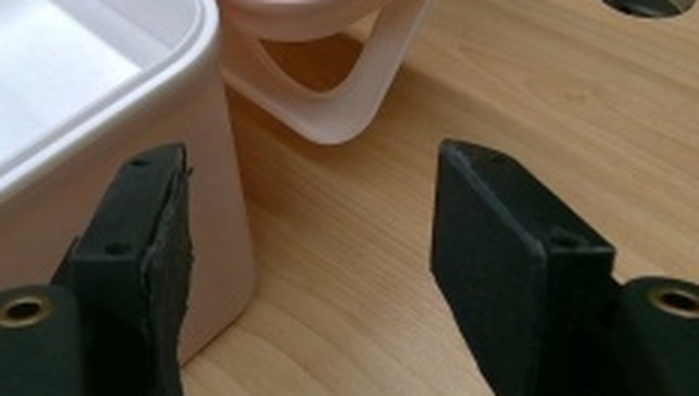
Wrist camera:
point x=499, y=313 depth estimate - 84 mm.
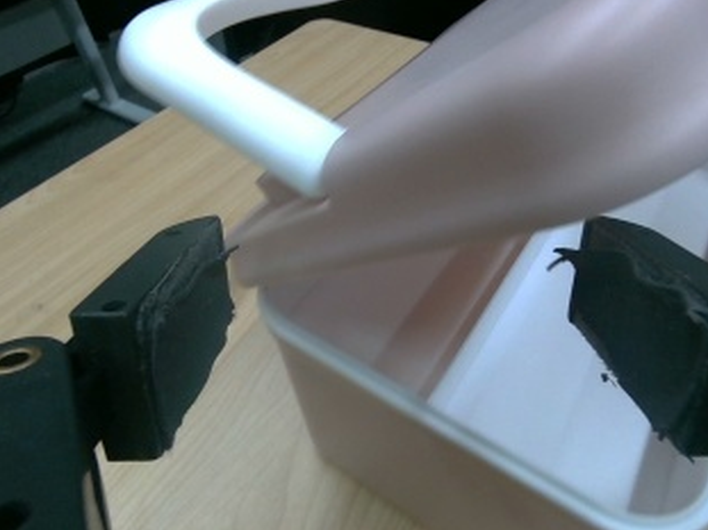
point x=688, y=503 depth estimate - 125 mm.
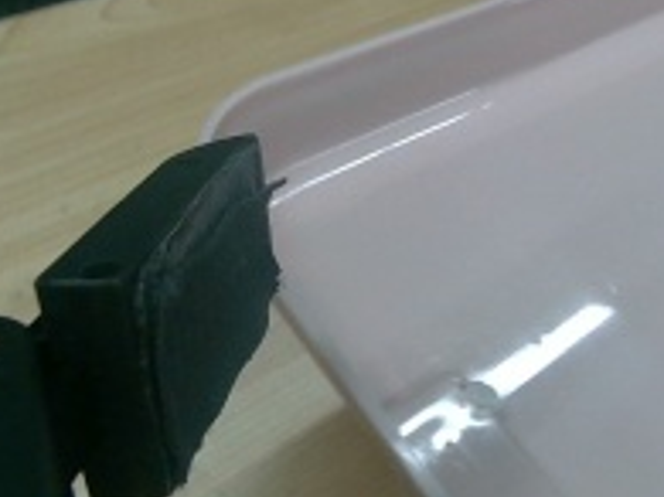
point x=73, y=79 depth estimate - 306 mm.
